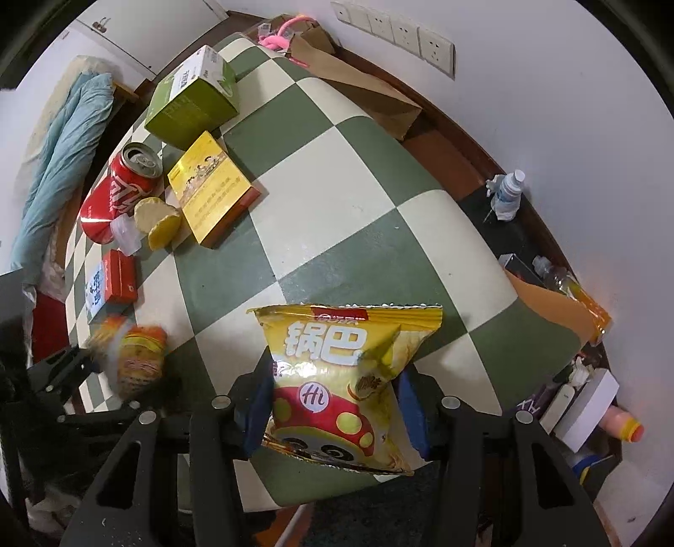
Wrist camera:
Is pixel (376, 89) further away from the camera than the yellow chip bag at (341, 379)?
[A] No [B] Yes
B
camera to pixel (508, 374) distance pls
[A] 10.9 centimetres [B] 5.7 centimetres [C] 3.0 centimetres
A
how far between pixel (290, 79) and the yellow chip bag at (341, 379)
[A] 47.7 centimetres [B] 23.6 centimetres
B
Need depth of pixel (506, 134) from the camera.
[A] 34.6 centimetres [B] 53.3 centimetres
A
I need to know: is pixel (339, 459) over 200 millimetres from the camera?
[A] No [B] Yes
A
